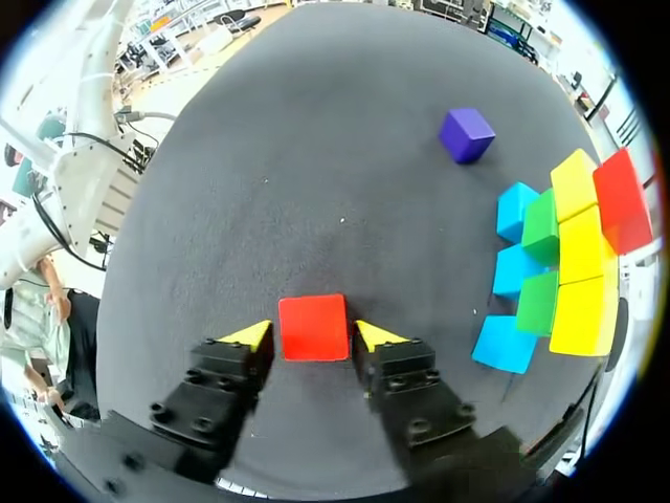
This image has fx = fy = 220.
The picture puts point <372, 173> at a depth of 14.0 centimeters.
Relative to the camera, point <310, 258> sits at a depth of 13.1 centimeters.
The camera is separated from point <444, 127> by 13.1 centimeters.
